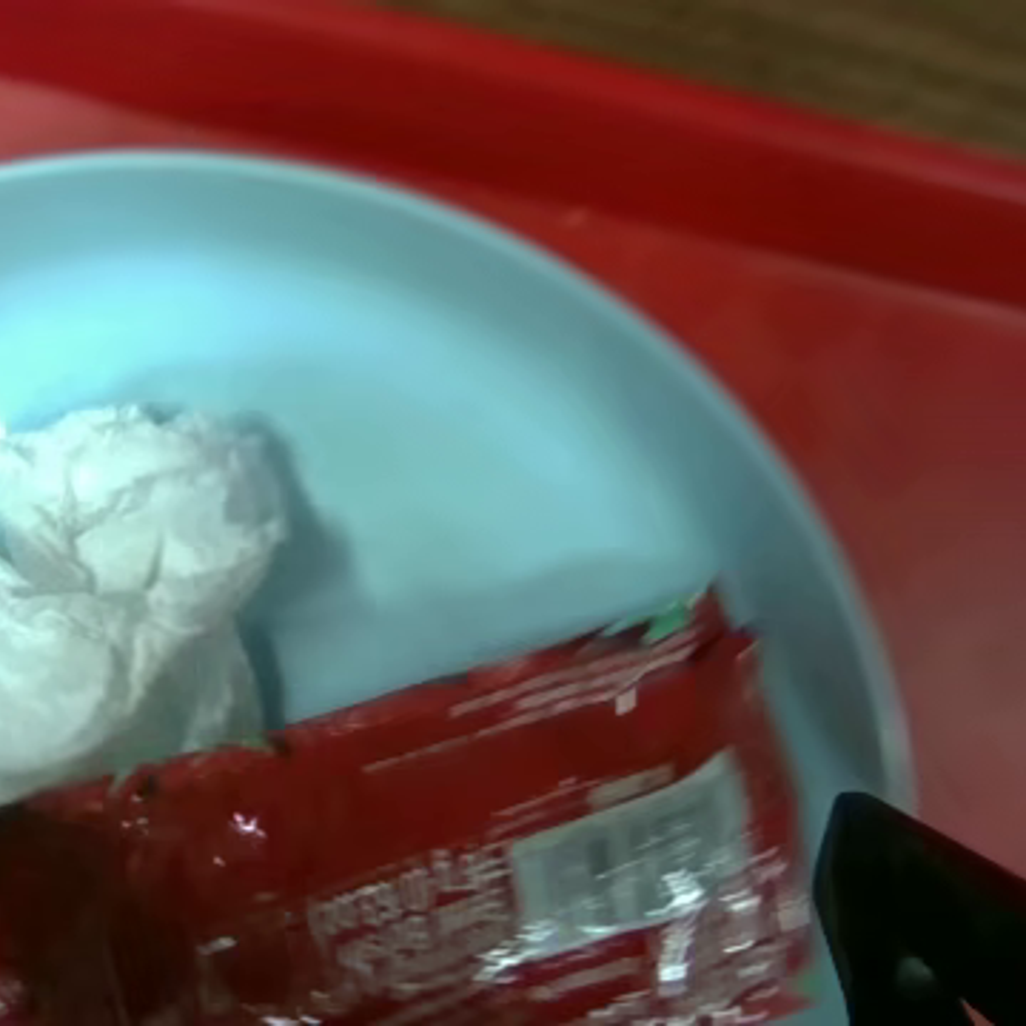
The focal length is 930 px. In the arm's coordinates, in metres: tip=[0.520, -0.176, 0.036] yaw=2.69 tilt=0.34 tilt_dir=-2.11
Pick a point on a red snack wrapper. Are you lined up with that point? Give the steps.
Red snack wrapper: at (494, 850)
Where the gripper would land: (367, 814)
Gap right in the image: about 0.014 m
Gap up in the image: about -0.004 m
Image right, in the arm's axes = (cos(yaw), sin(yaw)) = (cos(2.69), sin(2.69)) = (-0.900, 0.436)
Image up, in the arm's axes = (-sin(yaw), cos(yaw)) = (-0.436, -0.900)
Move = gap right * image right + gap up * image up = 0.014 * (-0.900, 0.436) + (-0.004) * (-0.436, -0.900) = (-0.011, 0.010) m
New position = tip + move = (0.520, -0.176) + (-0.011, 0.010) = (0.509, -0.166) m
Length of the move = sqrt((-0.011)^2 + 0.010^2) = 0.015 m
Lined up (within 0.02 m)? 0.015 < 0.02, so yes
